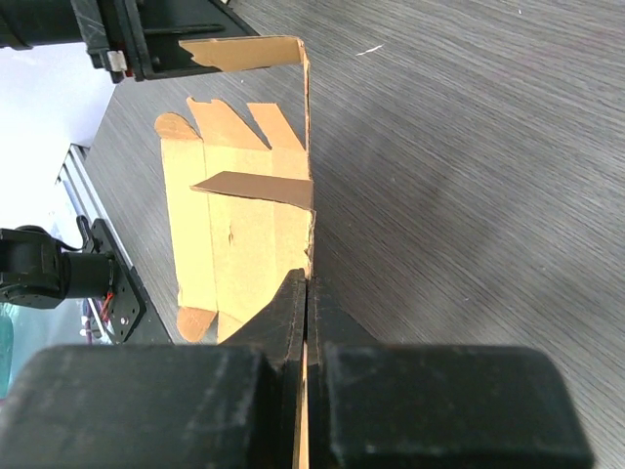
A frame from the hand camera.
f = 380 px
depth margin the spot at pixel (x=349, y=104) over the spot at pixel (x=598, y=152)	11 cm
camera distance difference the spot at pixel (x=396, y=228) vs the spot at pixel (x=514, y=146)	4 cm
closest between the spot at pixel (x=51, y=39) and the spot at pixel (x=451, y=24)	the spot at pixel (x=51, y=39)
